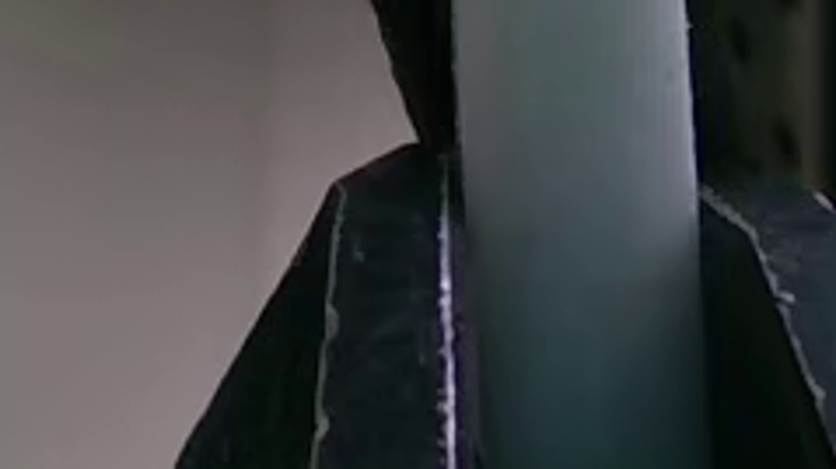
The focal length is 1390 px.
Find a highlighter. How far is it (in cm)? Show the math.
Position in the image: (571, 362)
Edge pixels: (458, 92), (688, 83)
Size in the image = √((688 - 458)² + (92 - 83)²) = 230 px
True size ≈ 1.4 cm
Distance = focal length · true size / size in the image = 1390 · 1.4 / 230 = 8.5 cm
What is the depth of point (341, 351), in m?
0.07
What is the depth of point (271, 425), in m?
0.06
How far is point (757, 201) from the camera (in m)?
0.08
